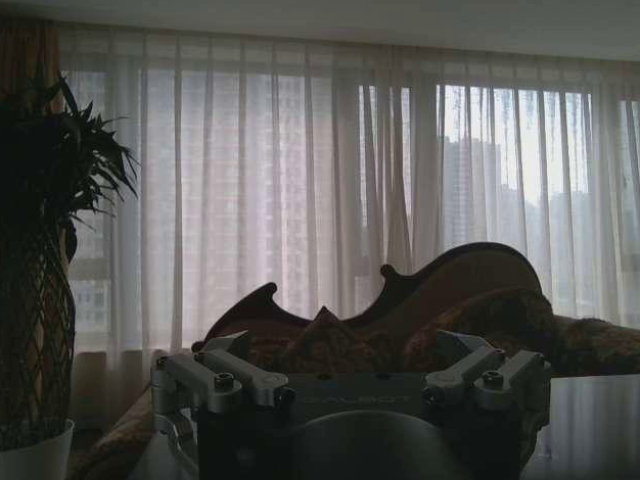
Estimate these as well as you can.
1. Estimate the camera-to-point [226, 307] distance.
234 centimeters
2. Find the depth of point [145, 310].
227 centimeters
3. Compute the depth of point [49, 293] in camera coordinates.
165 centimeters
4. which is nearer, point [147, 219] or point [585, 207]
point [147, 219]
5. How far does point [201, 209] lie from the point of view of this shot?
235 centimeters
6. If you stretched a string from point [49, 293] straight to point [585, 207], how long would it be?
313 centimeters
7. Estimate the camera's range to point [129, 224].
230 centimeters
